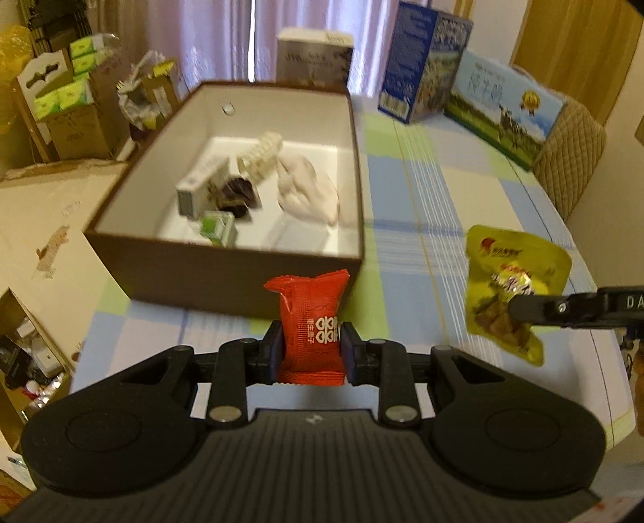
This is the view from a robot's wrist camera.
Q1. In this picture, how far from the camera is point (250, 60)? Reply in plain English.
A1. The camera is separated from point (250, 60) by 48.6 inches.

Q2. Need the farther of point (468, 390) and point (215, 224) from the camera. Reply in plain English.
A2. Between point (215, 224) and point (468, 390), the one that lies farther from the camera is point (215, 224).

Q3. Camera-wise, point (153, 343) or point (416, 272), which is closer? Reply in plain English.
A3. Between point (153, 343) and point (416, 272), the one closer to the camera is point (153, 343).

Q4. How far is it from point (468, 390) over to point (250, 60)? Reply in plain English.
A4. Measured in 3D, the distance from point (468, 390) to point (250, 60) is 62.1 inches.

